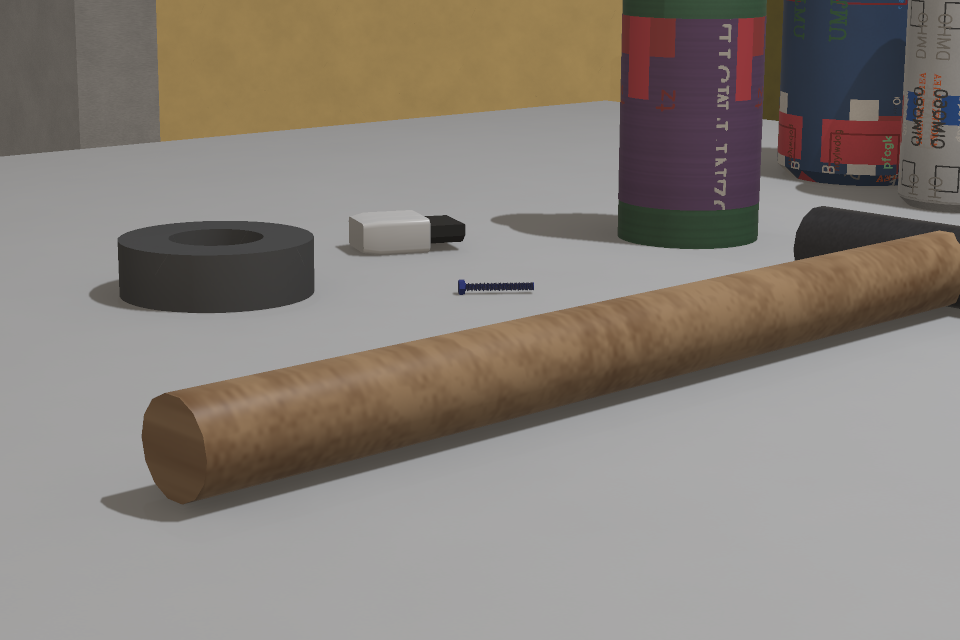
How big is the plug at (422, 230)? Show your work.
True size ≈ 4.4 cm
Edges: (349, 235), (464, 228)
Apparent size = √((464 − 349)² + (235 − 228)²) = 115 px
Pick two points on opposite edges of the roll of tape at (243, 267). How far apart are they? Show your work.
True size ≈ 6.4 cm
Edges: (118, 267), (313, 267)
Apparent size = 313 − 118 = 195 px
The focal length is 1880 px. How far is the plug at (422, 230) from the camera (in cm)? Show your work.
Depth = focal length × true size ÷ apparent size = 1880 × 4.4 ÷ 115 = 71.9 cm
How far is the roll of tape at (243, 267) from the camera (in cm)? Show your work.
Depth = focal length × true size ÷ apparent size = 1880 × 6.4 ÷ 195 = 61.7 cm
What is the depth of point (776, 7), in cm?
231.2
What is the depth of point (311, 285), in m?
0.63
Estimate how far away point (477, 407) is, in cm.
46.0
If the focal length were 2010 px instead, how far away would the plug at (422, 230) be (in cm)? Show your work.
Depth = focal length × true size ÷ apparent size = 2010 × 4.4 ÷ 115 = 76.9 cm
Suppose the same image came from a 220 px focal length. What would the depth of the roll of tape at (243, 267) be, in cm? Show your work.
Depth = focal length × true size ÷ apparent size = 220 × 6.4 ÷ 195 = 7.2 cm
